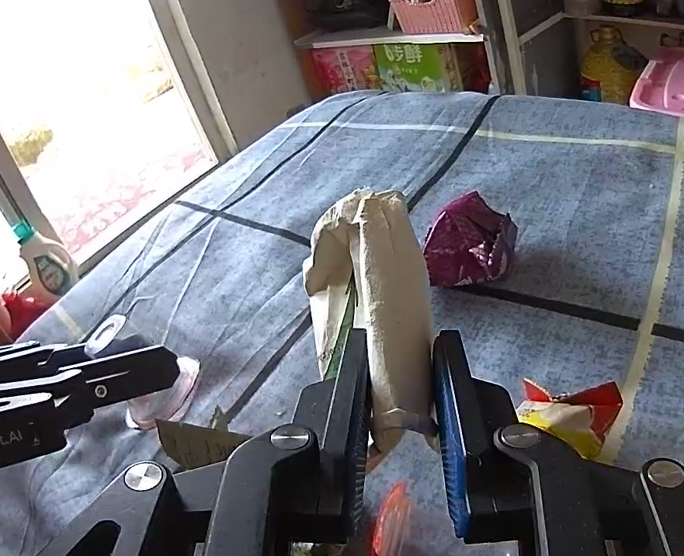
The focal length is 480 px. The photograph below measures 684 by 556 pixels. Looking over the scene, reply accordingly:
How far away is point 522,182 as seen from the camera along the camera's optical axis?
0.978ft

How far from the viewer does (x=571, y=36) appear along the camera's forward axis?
1058 mm

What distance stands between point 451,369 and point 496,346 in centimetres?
12.6

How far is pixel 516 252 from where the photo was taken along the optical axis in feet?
0.835

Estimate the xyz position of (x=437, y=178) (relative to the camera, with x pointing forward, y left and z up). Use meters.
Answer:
(0.337, -0.069, 0.072)

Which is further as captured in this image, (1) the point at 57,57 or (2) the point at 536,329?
(1) the point at 57,57

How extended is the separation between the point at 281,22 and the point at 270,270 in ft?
4.118

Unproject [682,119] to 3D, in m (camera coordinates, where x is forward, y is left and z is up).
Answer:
(0.281, -0.257, 0.116)

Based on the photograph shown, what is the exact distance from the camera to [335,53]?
131.0cm

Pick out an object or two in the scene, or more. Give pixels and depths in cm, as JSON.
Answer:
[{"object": "cream bag", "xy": [377, 279], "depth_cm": 12.0}]

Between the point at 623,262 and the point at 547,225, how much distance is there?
0.055 metres

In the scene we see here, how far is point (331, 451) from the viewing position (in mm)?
81

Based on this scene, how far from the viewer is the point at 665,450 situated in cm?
14.2

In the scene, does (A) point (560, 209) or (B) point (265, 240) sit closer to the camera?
(A) point (560, 209)

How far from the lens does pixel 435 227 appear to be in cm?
24.3

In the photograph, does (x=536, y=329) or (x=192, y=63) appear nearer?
(x=536, y=329)

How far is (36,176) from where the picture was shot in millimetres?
1204

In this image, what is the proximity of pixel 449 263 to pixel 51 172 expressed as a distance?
140.5 centimetres
